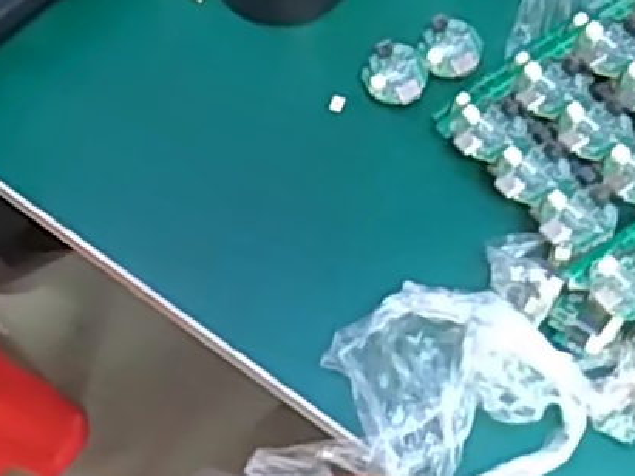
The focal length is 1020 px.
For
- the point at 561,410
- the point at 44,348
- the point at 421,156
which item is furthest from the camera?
the point at 44,348

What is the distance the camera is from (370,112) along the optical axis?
0.394 m

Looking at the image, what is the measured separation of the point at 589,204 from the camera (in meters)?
0.341

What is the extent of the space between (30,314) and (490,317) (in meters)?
0.894

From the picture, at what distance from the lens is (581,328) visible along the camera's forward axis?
340 mm

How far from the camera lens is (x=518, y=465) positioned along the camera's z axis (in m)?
0.326

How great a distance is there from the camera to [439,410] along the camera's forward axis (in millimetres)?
331

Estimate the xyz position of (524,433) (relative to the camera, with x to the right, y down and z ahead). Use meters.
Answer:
(0.068, 0.064, 0.330)

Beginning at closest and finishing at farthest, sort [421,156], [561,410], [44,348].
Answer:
[561,410], [421,156], [44,348]

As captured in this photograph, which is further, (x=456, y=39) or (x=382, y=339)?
(x=456, y=39)

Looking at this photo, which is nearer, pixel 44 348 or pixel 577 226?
pixel 577 226

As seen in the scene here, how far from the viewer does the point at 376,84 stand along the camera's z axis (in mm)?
388

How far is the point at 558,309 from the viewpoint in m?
0.347

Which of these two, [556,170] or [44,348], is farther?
[44,348]

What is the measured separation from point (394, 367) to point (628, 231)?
9.2 cm

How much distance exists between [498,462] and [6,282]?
934 millimetres

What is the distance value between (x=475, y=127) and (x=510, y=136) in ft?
0.043

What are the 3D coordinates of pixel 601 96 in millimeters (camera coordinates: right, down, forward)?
(101, -50, 359)

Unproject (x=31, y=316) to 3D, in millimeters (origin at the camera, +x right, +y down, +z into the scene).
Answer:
(-318, 87, 1143)

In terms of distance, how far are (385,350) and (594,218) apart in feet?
0.270

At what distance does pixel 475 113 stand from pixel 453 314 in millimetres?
78

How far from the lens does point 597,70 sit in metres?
0.365

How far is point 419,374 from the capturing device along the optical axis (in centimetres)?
33.9
